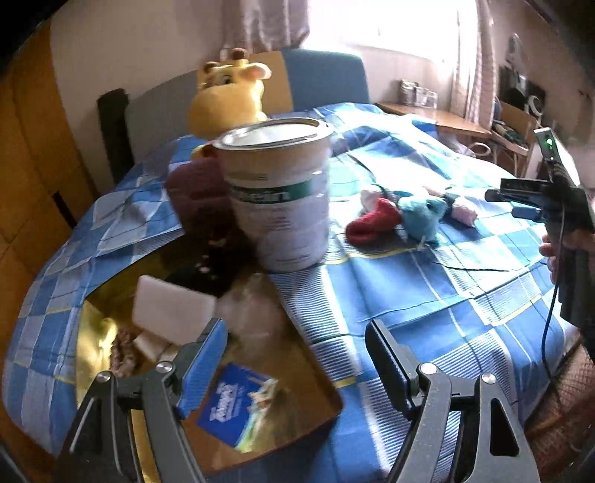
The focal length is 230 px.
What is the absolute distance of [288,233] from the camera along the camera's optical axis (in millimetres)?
246

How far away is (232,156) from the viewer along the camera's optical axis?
0.626 ft

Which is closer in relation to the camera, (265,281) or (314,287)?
(265,281)

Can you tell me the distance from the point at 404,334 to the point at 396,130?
0.585 meters

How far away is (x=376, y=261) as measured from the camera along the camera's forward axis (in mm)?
286

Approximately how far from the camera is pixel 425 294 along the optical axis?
242 millimetres

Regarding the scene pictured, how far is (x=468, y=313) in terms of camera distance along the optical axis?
211mm

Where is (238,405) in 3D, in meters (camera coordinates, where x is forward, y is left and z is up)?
(0.156, 0.047, -0.120)

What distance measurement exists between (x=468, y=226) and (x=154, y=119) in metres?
1.128

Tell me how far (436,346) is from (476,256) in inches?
7.16

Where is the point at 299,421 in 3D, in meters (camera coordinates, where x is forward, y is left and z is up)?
(0.163, -0.004, -0.141)

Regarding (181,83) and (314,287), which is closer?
(314,287)

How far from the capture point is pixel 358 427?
153mm

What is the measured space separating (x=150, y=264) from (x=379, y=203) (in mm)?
339

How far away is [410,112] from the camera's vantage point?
34.36 inches

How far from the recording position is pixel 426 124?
0.729 meters

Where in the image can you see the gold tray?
(319, 386)

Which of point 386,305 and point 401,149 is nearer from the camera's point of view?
point 386,305
